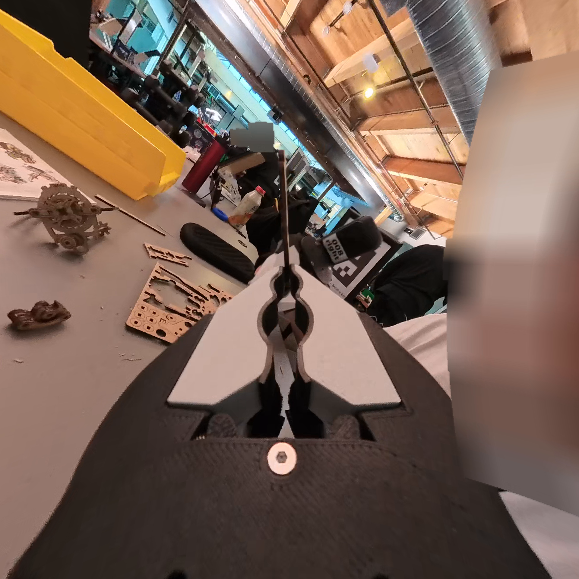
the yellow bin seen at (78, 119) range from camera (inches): 14.4
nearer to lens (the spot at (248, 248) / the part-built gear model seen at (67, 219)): part-built gear model seen at (67, 219)
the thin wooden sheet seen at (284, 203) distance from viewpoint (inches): 5.1
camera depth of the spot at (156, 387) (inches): 2.7
